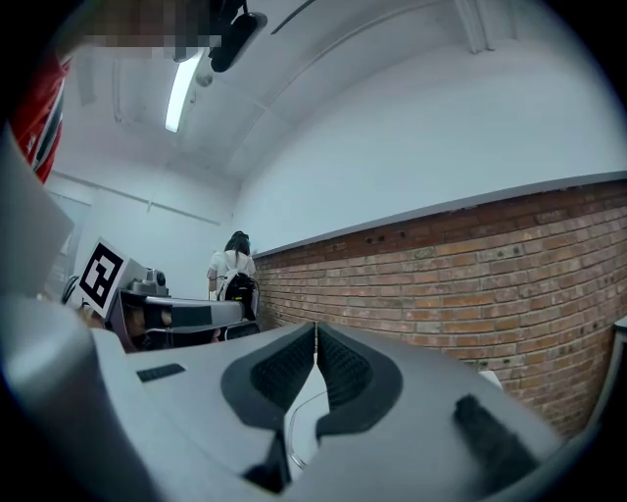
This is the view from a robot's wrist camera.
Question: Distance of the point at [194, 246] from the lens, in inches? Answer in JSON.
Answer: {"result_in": 82.8}

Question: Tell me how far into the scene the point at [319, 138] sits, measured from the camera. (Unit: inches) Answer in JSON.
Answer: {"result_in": 48.3}

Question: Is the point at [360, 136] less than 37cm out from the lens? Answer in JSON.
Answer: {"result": false}

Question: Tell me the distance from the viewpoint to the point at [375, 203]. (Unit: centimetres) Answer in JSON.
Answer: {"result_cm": 72.8}

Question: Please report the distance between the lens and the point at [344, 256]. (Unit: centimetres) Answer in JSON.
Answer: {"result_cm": 96.1}

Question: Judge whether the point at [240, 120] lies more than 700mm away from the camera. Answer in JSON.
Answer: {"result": true}

